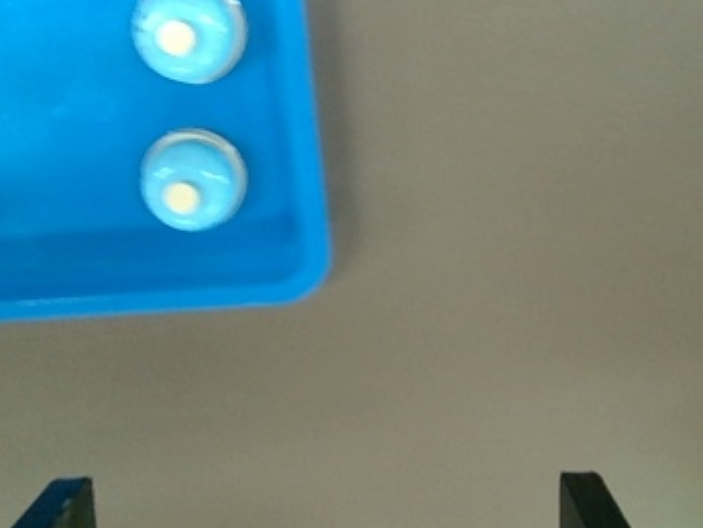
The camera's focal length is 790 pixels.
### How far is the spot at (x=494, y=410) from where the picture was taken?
58.4 cm

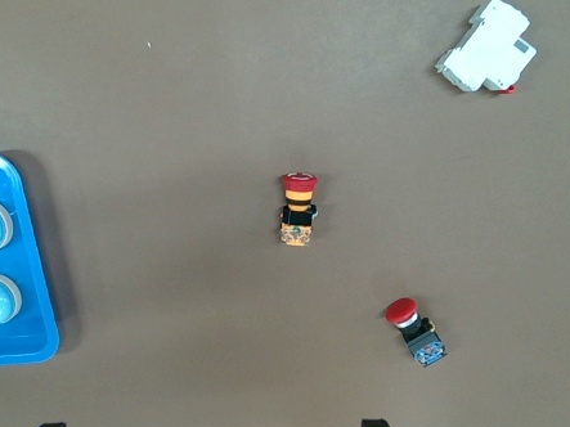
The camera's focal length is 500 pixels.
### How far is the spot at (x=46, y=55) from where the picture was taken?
54.6 cm

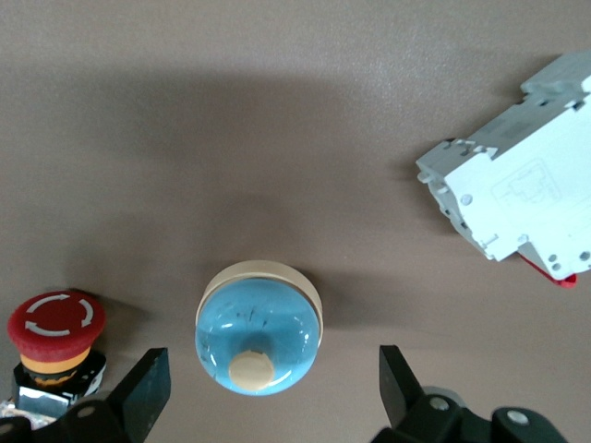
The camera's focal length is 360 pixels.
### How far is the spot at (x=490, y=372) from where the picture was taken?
20.0 cm

